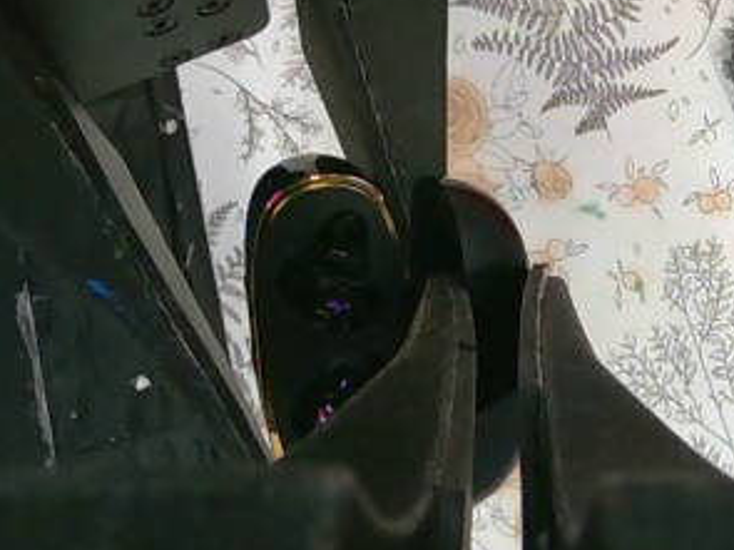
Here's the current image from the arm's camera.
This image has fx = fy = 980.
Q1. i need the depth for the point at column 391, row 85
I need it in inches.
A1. approximately 5.7 in

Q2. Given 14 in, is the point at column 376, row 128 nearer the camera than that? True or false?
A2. true

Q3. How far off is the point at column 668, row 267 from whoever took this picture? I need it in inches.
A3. approximately 17.1 in

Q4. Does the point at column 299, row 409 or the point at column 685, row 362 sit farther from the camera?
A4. the point at column 685, row 362

